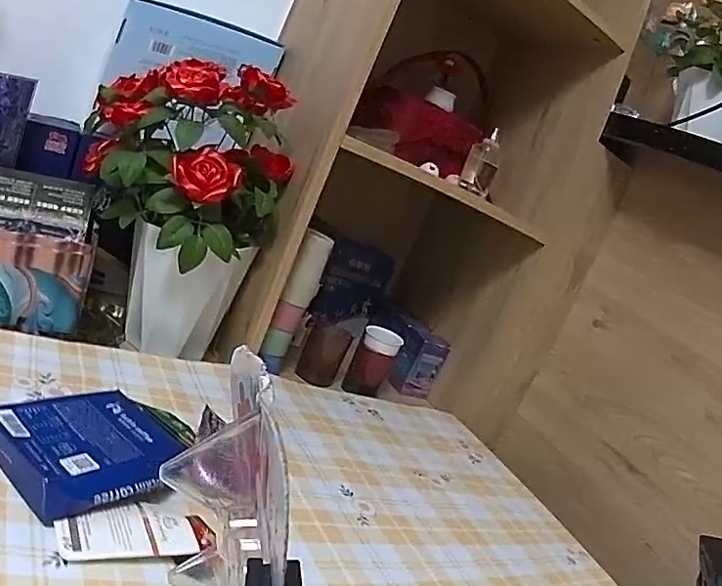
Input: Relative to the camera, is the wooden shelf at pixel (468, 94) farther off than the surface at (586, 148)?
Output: yes
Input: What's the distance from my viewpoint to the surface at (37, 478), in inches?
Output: 14.8 inches
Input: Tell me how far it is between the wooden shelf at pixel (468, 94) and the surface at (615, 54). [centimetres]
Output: 30.9 centimetres
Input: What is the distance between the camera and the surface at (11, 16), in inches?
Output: 32.2 inches
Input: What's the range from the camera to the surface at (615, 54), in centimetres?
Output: 92.5 centimetres
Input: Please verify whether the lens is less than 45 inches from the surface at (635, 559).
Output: yes
